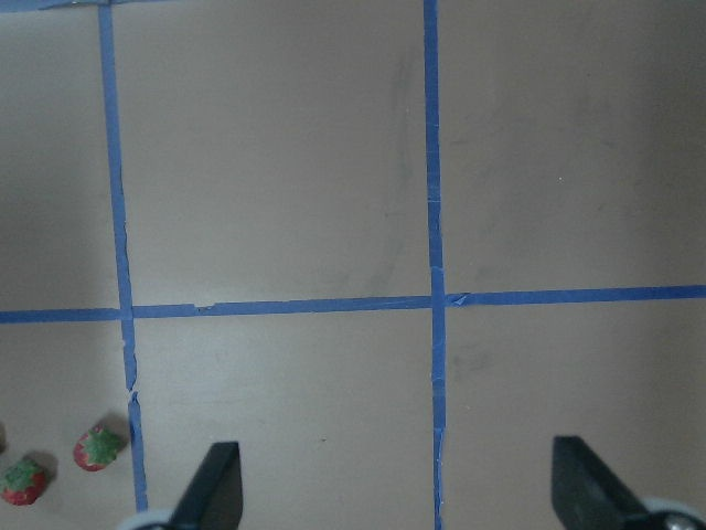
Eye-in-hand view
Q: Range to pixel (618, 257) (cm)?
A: About 38.7 centimeters
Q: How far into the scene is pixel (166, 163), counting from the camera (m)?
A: About 0.390 meters
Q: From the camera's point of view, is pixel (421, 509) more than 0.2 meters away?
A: Yes
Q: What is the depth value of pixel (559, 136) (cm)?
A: About 37.9 centimeters
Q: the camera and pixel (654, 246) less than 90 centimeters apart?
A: Yes
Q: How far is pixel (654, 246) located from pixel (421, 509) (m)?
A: About 0.274 meters
